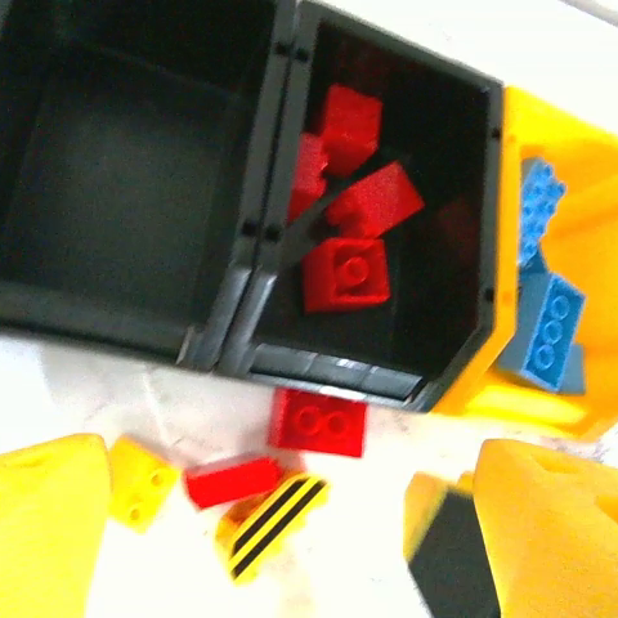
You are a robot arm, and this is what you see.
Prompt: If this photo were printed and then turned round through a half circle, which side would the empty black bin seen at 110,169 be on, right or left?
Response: right

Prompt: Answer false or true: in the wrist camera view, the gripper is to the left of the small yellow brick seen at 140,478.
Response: false

